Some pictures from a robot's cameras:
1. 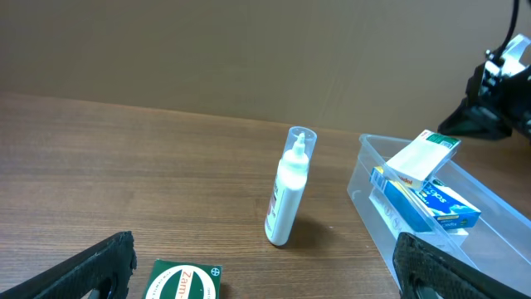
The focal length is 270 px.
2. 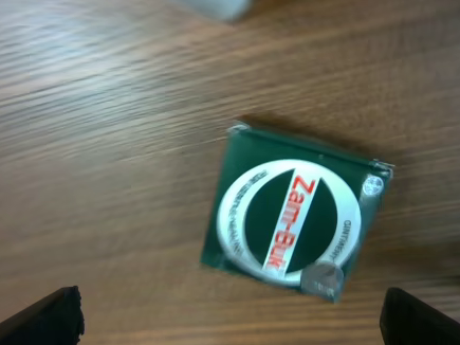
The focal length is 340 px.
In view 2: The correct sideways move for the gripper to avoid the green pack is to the left.
